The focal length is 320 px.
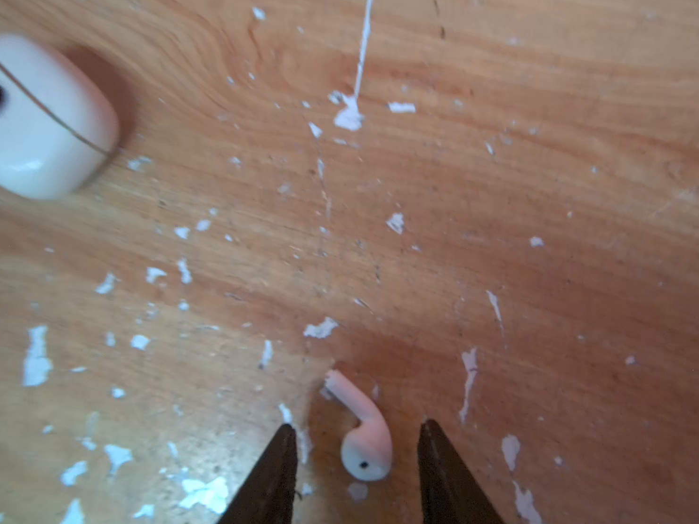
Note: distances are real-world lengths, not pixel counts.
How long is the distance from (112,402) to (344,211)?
0.337 feet

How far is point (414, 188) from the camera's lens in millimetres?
118

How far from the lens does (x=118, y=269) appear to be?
120mm

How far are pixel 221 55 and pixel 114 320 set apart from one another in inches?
4.15

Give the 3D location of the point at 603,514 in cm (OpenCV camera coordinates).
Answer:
(8.0, 7.5, 9.9)

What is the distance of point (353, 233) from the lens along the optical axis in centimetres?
11.7

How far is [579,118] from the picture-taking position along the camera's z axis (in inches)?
4.63

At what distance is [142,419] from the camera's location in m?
0.11

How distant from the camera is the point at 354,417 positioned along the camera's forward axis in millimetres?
108

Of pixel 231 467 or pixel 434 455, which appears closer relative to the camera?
pixel 434 455

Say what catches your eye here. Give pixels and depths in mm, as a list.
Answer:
- loose earbud (365, 439): 101 mm

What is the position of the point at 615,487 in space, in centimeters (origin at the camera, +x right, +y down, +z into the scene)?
(8.5, 6.8, 10.0)

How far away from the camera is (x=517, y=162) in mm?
117

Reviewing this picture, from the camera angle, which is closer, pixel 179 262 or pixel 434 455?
pixel 434 455

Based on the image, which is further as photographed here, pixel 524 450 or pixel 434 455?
pixel 524 450

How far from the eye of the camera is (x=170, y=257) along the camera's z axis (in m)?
0.12

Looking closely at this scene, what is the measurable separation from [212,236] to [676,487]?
174mm

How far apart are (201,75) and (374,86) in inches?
2.77
